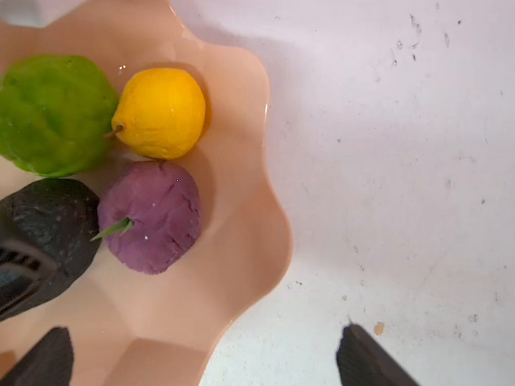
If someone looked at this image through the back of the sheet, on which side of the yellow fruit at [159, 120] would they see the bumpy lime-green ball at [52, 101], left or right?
right
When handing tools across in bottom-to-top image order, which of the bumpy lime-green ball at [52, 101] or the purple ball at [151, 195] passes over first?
the purple ball
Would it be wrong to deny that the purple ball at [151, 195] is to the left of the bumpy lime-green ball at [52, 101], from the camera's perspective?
no
